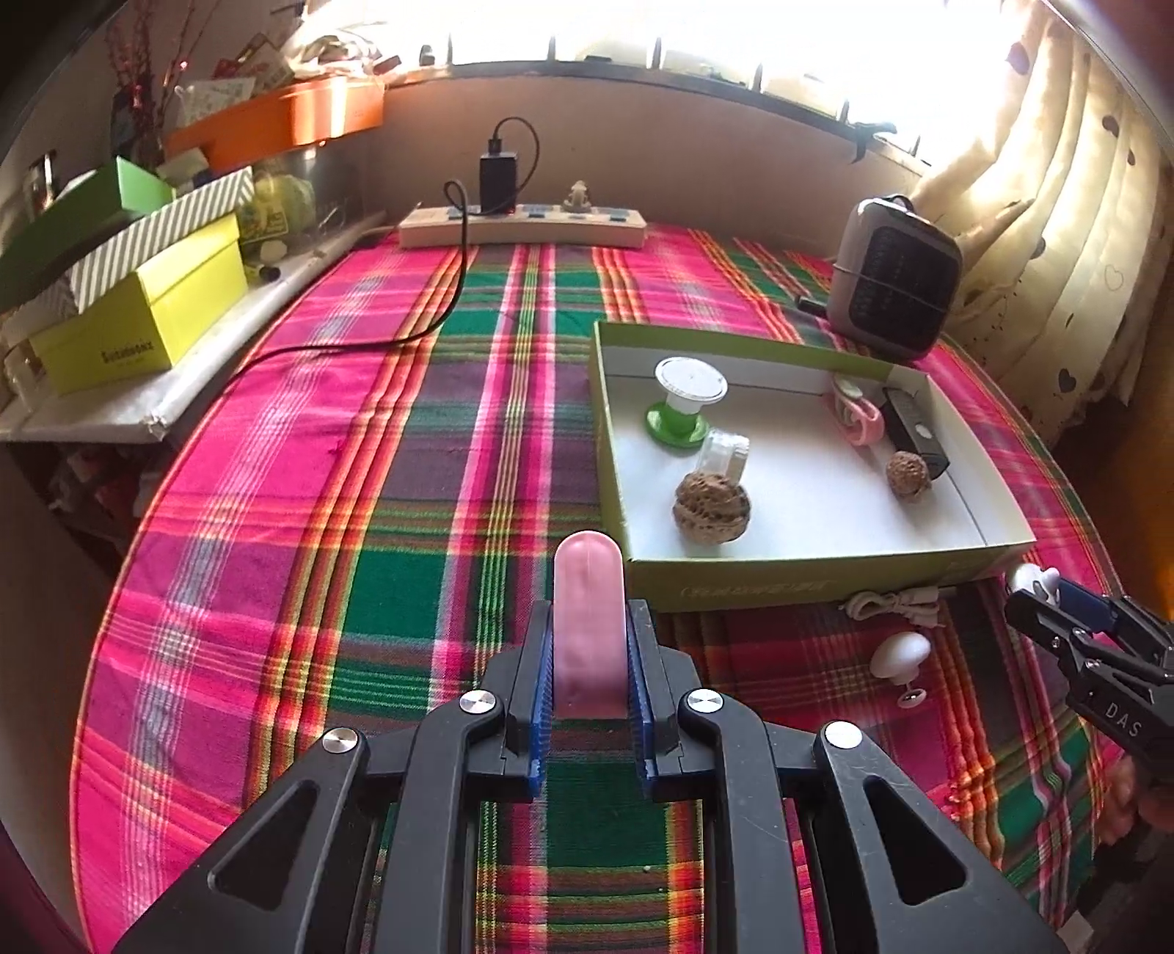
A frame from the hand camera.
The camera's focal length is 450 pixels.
[request] Suppose the lens is sharp at the distance of the power strip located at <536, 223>. Is the pink rounded bar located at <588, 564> blurry from being in front of the focus or behind the focus?
[reply] in front of the focus
[request] In pixel coordinates where y counts downward from the top row, which of the pink rounded bar or the power strip has the larger y value?
[reply] the pink rounded bar
[request] Suppose the picture is drawn on a screen starting at its top row. Which shows up first, the power strip or the pink rounded bar?
[reply] the power strip
[request] If the camera pans steadily, which direction, right or left, makes the green shallow box located at <829, 531> drop out of view soonest?
[reply] left
